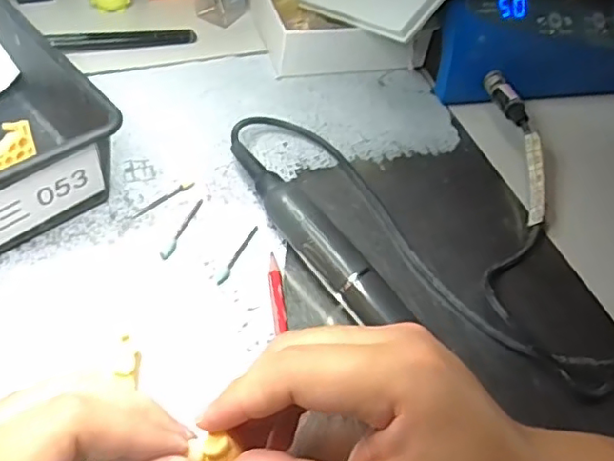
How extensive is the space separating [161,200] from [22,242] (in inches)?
3.35

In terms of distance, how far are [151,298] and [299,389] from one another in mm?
153

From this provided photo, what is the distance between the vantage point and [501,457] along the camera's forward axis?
0.667ft

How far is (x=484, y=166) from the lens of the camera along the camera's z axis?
0.430m

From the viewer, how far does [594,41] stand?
0.471 metres

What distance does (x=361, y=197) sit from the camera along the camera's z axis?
0.392 metres

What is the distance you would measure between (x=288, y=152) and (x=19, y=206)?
179 millimetres

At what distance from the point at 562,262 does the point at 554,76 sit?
16.8 centimetres

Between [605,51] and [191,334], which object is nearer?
[191,334]

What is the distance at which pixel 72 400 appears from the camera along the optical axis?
0.189 meters

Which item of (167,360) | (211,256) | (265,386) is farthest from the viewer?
(211,256)

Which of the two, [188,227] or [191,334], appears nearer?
[191,334]

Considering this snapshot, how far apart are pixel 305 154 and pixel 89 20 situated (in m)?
0.243

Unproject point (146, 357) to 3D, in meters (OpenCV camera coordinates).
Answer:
(-0.084, 0.066, 0.305)

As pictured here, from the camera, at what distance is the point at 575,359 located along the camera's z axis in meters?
0.327

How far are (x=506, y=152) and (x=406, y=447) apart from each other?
30.1cm

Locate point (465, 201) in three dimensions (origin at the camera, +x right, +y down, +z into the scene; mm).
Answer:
(107, -20, 403)

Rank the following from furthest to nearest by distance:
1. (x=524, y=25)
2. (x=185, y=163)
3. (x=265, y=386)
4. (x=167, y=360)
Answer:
1. (x=524, y=25)
2. (x=185, y=163)
3. (x=167, y=360)
4. (x=265, y=386)

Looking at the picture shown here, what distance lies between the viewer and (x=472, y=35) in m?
0.436

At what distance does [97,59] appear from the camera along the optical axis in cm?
43.3

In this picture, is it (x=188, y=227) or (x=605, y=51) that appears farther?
(x=605, y=51)

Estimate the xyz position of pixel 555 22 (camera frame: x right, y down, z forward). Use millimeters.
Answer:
(190, -160, 455)

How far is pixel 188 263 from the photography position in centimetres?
34.1
